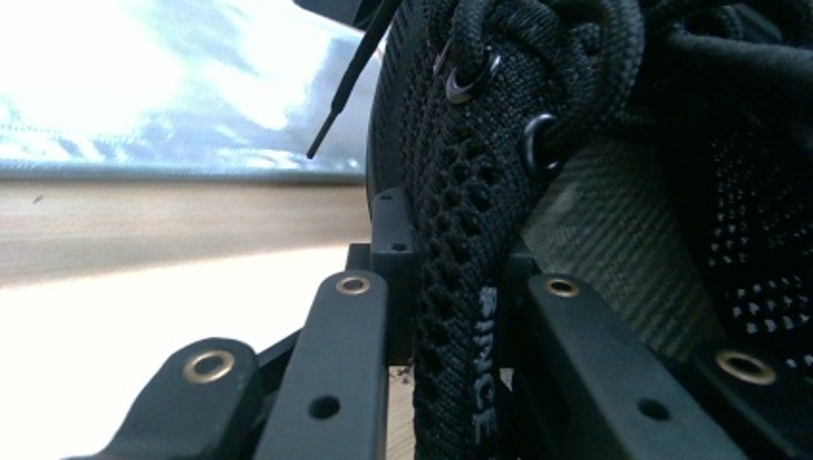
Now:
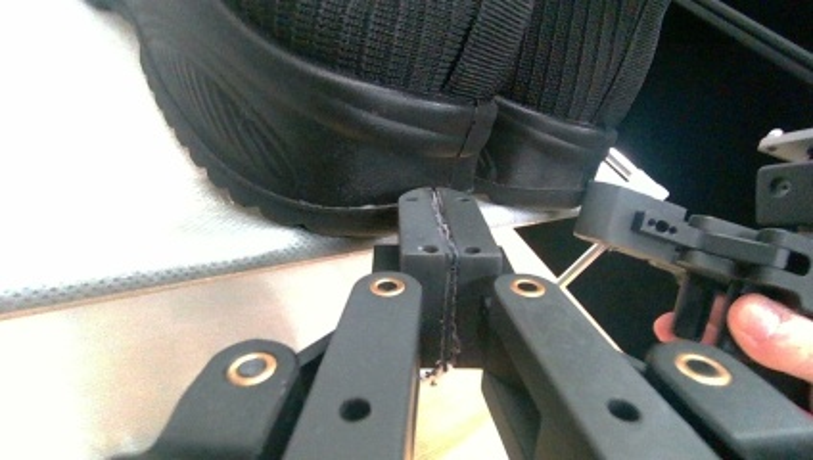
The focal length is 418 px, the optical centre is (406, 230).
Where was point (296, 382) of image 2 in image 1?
on the gripper
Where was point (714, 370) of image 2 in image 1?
on the gripper
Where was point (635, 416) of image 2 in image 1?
on the gripper
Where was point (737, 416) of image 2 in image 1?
on the gripper
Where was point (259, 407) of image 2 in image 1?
on the gripper
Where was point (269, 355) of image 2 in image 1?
on the gripper
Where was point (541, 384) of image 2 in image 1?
on the gripper
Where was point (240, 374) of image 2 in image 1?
on the gripper
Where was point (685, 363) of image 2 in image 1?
on the gripper
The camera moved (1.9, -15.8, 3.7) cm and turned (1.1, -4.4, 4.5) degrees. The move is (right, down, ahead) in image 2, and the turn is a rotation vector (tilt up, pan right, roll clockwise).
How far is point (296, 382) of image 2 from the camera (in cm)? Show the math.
In image 1: it moves with the camera, so can't triangulate
Depth by eye ~ 5.7 cm
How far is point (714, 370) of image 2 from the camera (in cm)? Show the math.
In image 1: it moves with the camera, so can't triangulate
Depth by eye ~ 5.7 cm
